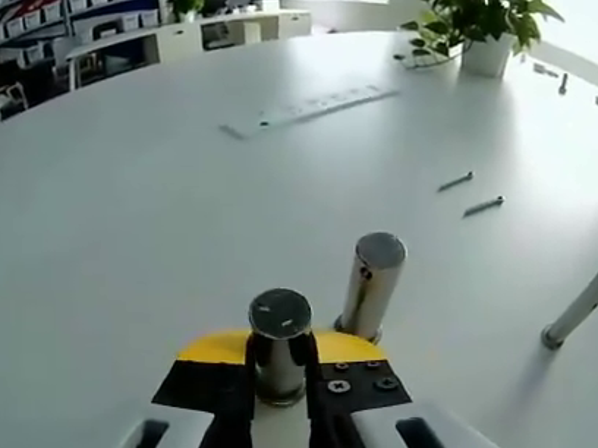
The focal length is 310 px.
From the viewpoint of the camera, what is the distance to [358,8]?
8.662ft

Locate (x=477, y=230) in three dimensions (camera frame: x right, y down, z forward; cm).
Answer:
(13.9, 0.8, 21.4)

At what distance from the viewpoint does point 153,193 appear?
0.822 ft

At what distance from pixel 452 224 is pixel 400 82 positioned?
0.390 metres

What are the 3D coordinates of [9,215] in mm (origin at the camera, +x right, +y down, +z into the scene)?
(-303, 0, 221)

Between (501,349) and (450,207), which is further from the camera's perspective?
(450,207)

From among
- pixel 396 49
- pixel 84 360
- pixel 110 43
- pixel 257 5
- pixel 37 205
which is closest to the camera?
pixel 84 360

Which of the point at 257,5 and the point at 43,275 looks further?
the point at 257,5

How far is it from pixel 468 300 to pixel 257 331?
14.0 centimetres

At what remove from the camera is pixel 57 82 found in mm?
2879

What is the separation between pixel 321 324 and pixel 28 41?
223.42 inches

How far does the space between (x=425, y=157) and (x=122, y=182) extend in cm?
30.5

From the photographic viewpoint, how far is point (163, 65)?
0.684 m

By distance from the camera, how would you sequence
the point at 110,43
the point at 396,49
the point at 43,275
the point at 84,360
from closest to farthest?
the point at 84,360
the point at 43,275
the point at 396,49
the point at 110,43

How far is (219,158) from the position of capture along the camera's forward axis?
29.4cm

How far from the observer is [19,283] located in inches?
6.43

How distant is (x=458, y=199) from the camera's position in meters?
0.244

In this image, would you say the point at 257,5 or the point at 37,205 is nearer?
the point at 37,205

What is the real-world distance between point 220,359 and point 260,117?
332 millimetres

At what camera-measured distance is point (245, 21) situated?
305.1 cm

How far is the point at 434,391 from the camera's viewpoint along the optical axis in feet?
0.424

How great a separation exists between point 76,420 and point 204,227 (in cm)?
16.0

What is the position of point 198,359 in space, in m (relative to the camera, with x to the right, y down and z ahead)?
(-0.030, 0.042, 0.086)
